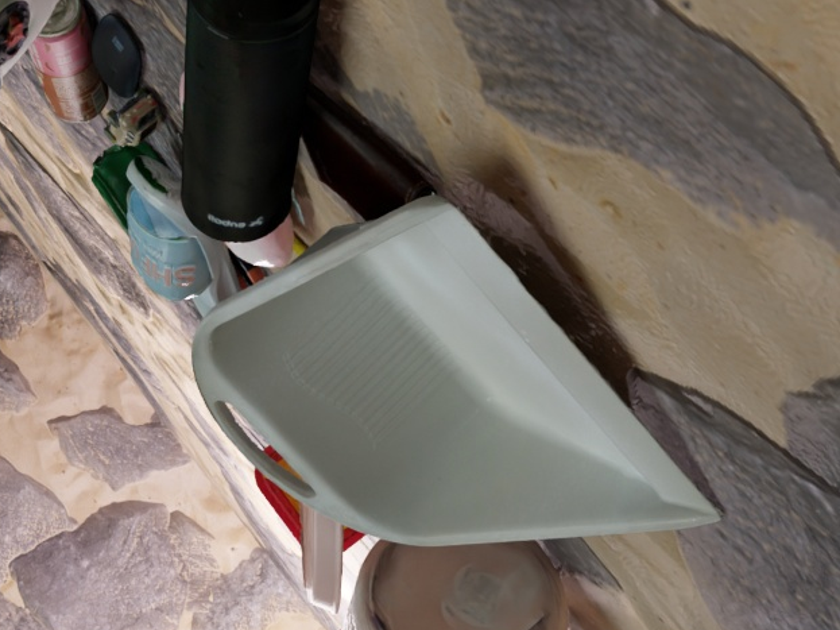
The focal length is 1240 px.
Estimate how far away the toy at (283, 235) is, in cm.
88.3
